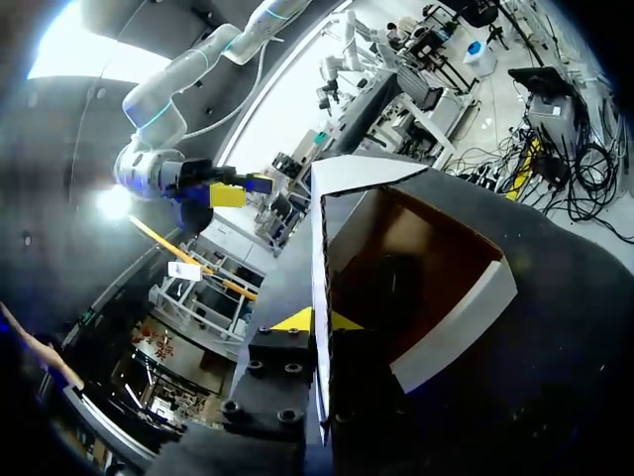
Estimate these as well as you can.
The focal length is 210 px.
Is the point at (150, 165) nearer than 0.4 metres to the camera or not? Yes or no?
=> Yes
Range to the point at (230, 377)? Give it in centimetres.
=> ~338.3 centimetres
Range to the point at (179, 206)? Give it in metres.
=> ~0.255 metres
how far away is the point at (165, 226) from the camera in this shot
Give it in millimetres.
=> ~3973 millimetres
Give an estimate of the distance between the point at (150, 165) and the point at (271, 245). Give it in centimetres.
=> ~479.6 centimetres
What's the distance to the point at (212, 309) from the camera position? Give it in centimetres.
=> ~269.0 centimetres
